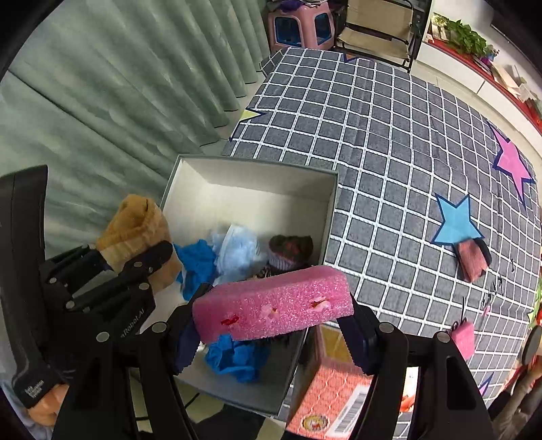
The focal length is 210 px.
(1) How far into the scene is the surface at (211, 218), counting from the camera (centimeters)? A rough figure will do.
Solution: Depth: 32 centimeters.
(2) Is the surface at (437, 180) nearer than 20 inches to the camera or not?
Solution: yes
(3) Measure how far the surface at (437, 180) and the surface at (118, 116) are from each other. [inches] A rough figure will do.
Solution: That's roughly 35 inches.
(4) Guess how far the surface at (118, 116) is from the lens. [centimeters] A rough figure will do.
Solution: About 48 centimeters from the camera.
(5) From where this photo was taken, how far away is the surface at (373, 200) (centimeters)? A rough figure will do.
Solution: 29 centimeters from the camera.
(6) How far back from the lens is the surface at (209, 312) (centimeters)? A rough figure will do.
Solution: About 8 centimeters.
